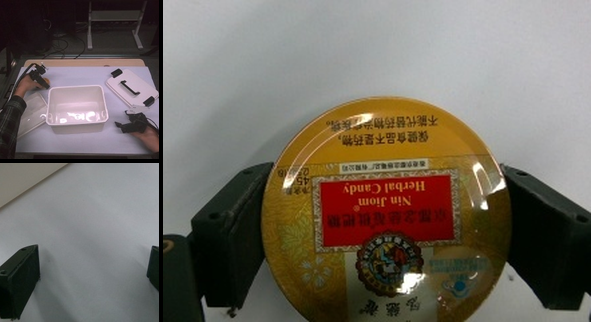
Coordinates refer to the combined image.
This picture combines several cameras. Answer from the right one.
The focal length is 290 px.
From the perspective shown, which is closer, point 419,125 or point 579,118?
point 419,125

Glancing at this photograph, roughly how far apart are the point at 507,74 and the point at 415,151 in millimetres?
61

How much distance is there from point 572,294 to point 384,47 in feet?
0.299

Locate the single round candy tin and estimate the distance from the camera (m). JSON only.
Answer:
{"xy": [385, 215], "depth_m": 0.083}

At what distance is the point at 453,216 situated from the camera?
0.072 m

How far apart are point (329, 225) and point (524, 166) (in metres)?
0.078

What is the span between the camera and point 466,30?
0.357ft

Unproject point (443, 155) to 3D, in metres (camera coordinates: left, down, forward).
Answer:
(-0.016, -0.001, 0.073)

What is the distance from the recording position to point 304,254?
0.228 ft

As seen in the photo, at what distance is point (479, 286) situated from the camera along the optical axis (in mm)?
73

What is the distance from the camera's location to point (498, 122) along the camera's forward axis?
110mm

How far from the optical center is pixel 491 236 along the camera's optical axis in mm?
73

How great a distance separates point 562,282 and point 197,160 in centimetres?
11.6

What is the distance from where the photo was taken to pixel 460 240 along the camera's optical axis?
0.072m

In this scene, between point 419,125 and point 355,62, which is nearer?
point 419,125

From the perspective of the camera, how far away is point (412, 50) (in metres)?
0.107

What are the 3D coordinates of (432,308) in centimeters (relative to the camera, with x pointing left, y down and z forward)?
(-1.4, 3.7, 7.4)
